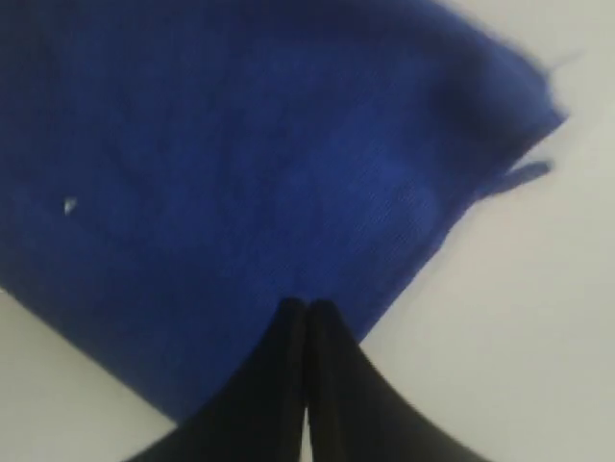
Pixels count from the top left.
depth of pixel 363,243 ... 14.9 centimeters.
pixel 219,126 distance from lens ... 15.1 centimeters.
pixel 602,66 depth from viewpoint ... 15.4 centimeters.
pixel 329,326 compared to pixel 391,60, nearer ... Pixel 329,326.
